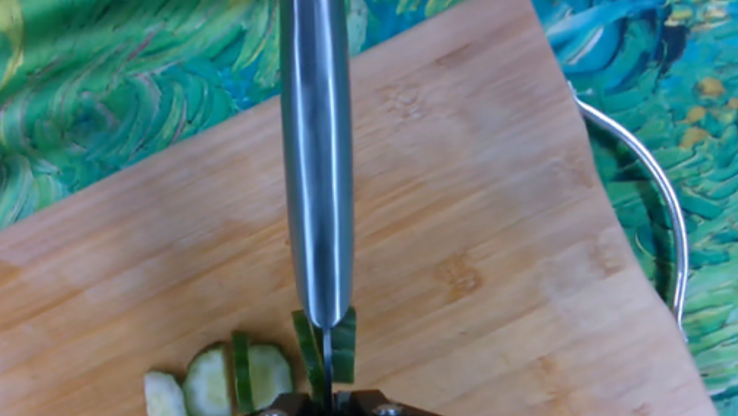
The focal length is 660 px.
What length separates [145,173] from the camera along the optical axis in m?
0.29

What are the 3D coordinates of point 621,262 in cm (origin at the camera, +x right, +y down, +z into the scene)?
(11.4, 2.5, 30.5)

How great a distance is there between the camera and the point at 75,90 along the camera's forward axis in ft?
0.98

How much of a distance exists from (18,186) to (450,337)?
21.3 centimetres

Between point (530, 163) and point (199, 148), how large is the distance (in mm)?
148

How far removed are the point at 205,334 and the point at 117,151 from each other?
95mm

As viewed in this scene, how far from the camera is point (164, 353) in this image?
0.30 meters

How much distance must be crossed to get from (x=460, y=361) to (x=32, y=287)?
0.20 metres

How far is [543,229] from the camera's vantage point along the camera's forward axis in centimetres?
30.2

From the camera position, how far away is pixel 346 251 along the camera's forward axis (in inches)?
6.42

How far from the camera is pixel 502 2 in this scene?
0.974ft

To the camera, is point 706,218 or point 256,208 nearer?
point 256,208

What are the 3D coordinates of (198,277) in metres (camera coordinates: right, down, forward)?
(-0.077, 0.031, 0.295)

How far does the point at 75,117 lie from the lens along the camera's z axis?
0.30 meters

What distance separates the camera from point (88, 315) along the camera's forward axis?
0.29 m

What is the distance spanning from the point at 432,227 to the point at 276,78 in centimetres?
10.0

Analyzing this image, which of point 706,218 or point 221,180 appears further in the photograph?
point 706,218

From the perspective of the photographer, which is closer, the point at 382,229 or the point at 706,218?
the point at 382,229

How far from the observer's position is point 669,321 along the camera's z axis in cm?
30.8

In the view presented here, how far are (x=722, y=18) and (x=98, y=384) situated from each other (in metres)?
0.33

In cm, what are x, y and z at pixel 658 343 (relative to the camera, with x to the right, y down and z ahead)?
(13.2, 6.2, 30.8)
